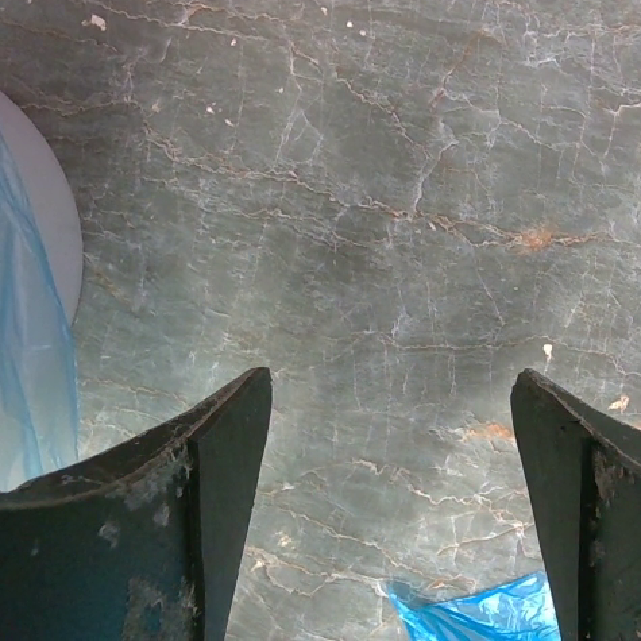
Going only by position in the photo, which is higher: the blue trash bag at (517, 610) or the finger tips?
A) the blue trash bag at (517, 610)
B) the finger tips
B) the finger tips
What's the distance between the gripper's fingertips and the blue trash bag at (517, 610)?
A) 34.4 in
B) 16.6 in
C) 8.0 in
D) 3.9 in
C) 8.0 in
